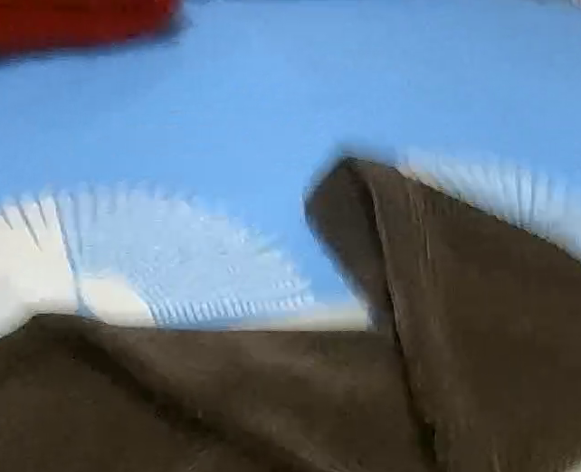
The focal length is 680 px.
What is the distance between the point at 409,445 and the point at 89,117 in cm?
40.4

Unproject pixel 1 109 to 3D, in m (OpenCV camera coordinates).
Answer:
(-0.261, -0.126, 0.577)

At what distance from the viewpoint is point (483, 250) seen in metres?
0.402

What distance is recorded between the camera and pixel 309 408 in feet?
1.066

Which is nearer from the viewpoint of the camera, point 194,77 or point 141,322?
point 141,322

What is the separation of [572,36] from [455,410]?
791mm

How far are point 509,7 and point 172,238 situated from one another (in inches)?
29.88

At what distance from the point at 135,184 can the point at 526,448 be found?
331 mm

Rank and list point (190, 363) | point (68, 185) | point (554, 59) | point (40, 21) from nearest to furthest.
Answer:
1. point (190, 363)
2. point (68, 185)
3. point (40, 21)
4. point (554, 59)

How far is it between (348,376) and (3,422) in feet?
0.597

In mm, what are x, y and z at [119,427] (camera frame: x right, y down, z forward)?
(-85, 93, 317)

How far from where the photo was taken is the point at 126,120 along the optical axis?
0.572m

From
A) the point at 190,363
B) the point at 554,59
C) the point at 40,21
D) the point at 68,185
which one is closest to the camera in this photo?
the point at 190,363

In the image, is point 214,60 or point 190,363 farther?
point 214,60

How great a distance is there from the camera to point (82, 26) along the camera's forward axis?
66.6 cm

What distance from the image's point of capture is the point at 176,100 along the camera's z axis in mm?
605

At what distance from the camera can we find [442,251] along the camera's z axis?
1.327 feet

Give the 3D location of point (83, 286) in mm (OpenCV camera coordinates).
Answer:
(-128, 29, 405)

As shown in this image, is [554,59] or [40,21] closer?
[40,21]

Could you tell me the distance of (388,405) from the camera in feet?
1.101

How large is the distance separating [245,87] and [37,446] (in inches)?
16.68

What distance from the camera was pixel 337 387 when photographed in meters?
0.339

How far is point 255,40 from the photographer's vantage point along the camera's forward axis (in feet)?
2.406
